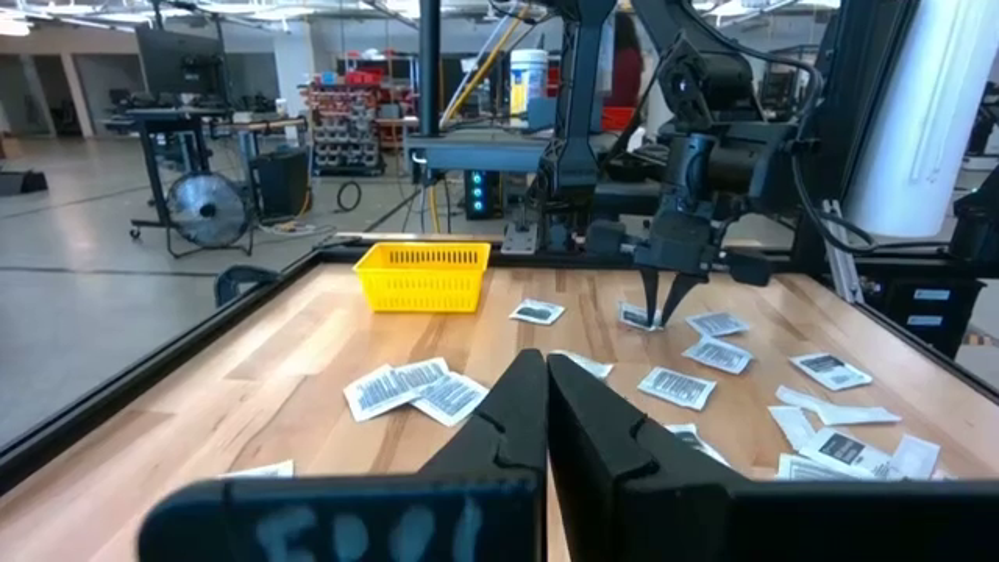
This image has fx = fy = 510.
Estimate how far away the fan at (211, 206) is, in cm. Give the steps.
Physical span ≈ 41.9 cm
Opposite edges: (178, 232), (237, 187)
Apparent span = √((237 - 178)² + (232 - 187)²) = 74 px
Distance = focal length × physical span / apparent span = 510 × 41.9 / 74 = 288.8 cm
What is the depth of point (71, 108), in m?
3.96
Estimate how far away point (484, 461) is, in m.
0.06
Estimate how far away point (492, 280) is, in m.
0.66
